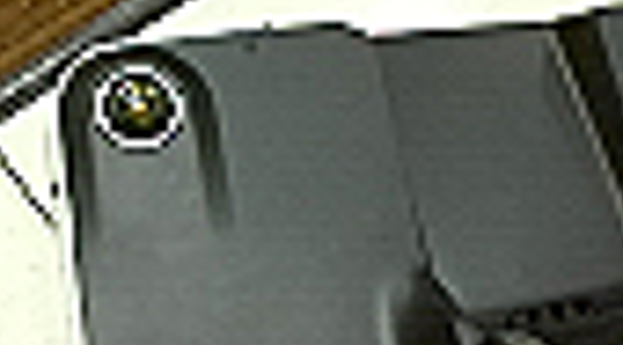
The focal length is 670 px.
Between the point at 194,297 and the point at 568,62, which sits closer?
the point at 194,297

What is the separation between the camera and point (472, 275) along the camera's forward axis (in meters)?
0.471

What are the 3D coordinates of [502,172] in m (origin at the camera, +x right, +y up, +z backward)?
(0.148, 0.000, -0.513)

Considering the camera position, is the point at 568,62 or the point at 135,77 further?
the point at 568,62

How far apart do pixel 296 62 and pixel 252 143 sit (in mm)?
69

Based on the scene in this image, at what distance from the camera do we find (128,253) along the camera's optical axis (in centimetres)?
41.9

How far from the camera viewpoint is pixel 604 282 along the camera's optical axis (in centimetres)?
50.8

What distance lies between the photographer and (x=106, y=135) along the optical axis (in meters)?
0.436

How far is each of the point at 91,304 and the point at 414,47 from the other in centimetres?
31.0

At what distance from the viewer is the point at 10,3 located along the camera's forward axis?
72.7 cm

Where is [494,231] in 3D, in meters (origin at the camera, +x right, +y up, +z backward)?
(0.137, -0.044, -0.491)

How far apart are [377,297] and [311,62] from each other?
6.79 inches

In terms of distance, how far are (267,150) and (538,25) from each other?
0.279m

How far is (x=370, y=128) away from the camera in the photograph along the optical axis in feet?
1.541

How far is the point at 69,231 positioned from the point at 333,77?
0.673 ft

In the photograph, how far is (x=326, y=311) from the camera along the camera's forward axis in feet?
1.386

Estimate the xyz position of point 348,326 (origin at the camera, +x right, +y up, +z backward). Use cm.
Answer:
(2.4, -9.9, -42.0)

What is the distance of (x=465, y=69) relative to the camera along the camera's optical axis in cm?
53.9

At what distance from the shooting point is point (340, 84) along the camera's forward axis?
0.477 m

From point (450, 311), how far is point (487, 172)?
14.1 centimetres

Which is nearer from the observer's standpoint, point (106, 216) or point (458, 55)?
point (106, 216)
